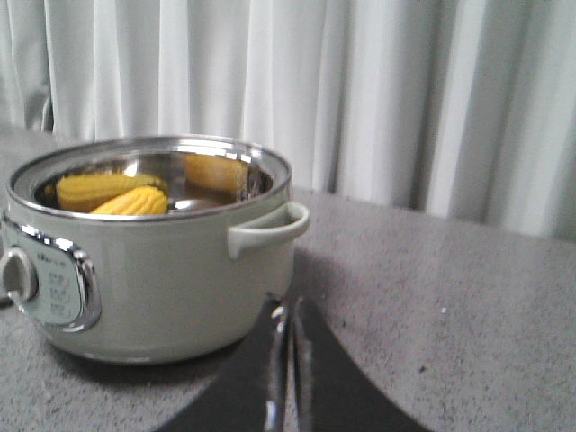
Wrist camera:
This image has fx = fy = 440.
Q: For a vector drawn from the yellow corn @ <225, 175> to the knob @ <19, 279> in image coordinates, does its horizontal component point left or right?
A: left
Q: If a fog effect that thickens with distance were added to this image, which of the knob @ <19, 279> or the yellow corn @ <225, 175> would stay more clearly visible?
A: the knob
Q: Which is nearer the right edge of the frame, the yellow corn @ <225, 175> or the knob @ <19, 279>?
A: the yellow corn
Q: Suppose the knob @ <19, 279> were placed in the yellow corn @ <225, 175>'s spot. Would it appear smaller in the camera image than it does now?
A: yes
